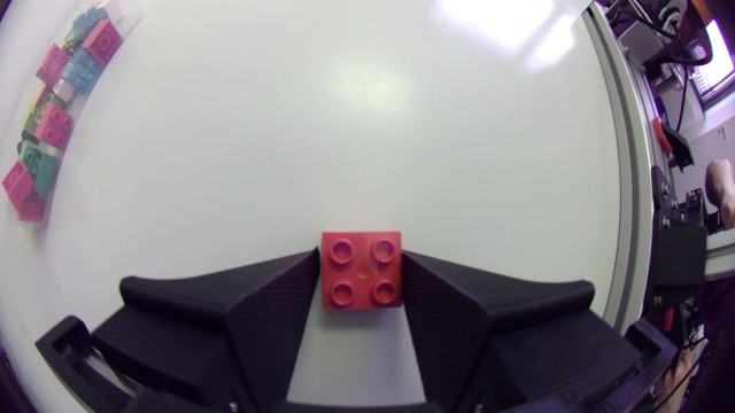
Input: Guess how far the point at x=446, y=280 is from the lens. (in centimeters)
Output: about 5.9cm
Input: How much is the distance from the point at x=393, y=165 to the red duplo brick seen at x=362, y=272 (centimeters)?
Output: about 5.6cm
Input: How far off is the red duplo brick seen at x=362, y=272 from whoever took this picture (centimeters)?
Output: about 9.7cm
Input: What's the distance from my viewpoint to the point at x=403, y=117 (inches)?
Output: about 5.3in
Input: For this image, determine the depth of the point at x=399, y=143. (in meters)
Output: about 0.130m
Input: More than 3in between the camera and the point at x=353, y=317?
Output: yes
